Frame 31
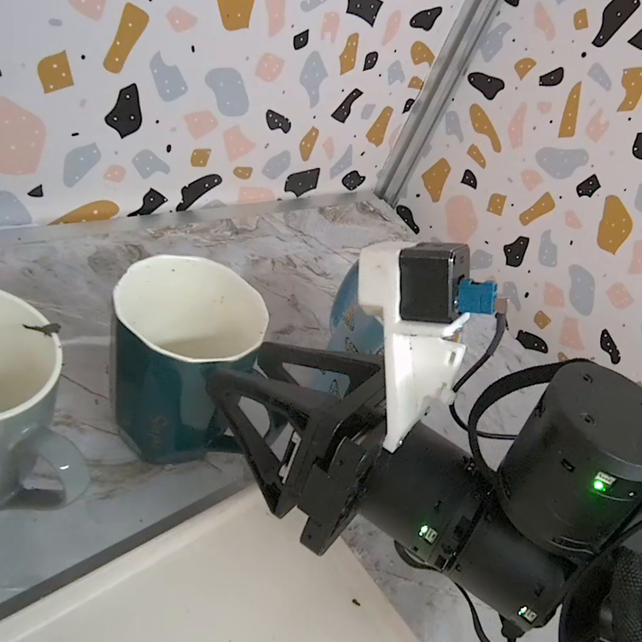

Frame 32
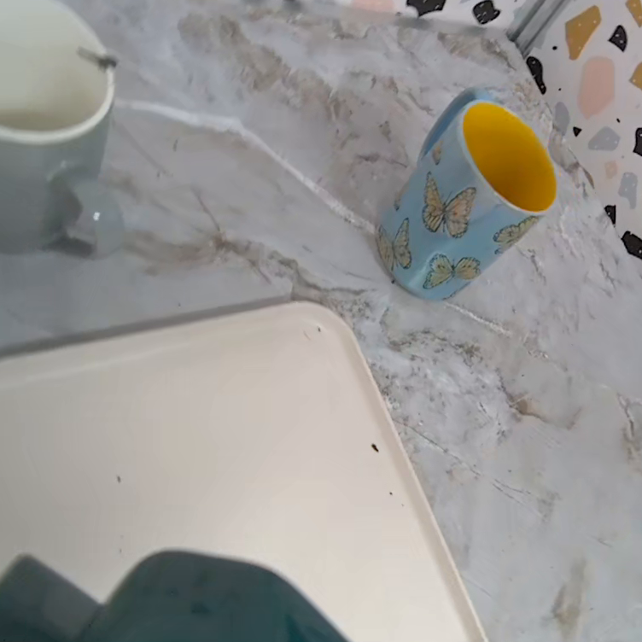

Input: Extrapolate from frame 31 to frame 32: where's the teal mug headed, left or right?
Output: right
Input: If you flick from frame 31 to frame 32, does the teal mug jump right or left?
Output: right
